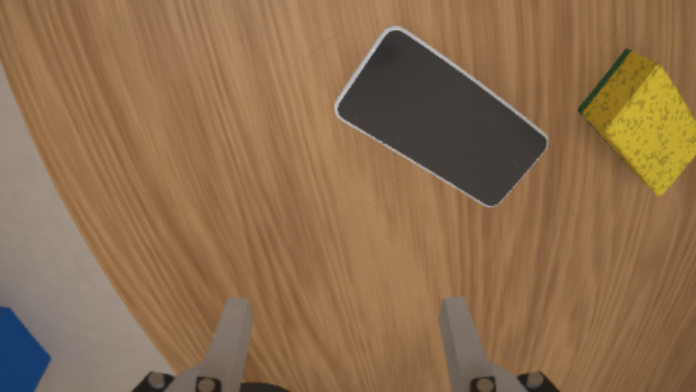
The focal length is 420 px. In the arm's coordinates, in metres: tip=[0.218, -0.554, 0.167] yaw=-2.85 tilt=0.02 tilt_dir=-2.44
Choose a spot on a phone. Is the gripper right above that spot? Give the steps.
Phone: at (439, 117)
Where the gripper would land: (341, 121)
Gap right in the image ≈ 0.063 m
Gap up in the image ≈ 0.006 m
Image right, in the arm's axes = (cos(yaw), sin(yaw)) = (cos(-2.85), sin(-2.85)) = (-0.958, -0.287)
Image up, in the arm's axes = (-sin(yaw), cos(yaw)) = (0.287, -0.958)
Move = gap right × image right + gap up × image up = 0.063 × (-0.958, -0.287) + 0.006 × (0.287, -0.958) = (-0.059, -0.024) m
Target = tip + move = (0.218, -0.554) + (-0.059, -0.024) = (0.159, -0.578) m
Length of the move = √((-0.059)² + (-0.024)²) = 0.064 m
Lined up (within 0.02 m)? 0.064 ≥ 0.02, so no
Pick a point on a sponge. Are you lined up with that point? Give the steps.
Sponge: at (643, 120)
Where the gripper would land: (341, 121)
Gap right in the image ≈ 0.203 m
Gap up in the image ≈ 0.020 m
Image right, in the arm's axes = (cos(yaw), sin(yaw)) = (cos(-2.85), sin(-2.85)) = (-0.958, -0.287)
Image up, in the arm's axes = (-sin(yaw), cos(yaw)) = (0.287, -0.958)
Move = gap right × image right + gap up × image up = 0.203 × (-0.958, -0.287) + 0.020 × (0.287, -0.958) = (-0.189, -0.077) m
Target = tip + move = (0.218, -0.554) + (-0.189, -0.077) = (0.029, -0.631) m
Length of the move = √((-0.189)² + (-0.077)²) = 0.204 m
Lined up (within 0.02 m)? 0.204 ≥ 0.02, so no
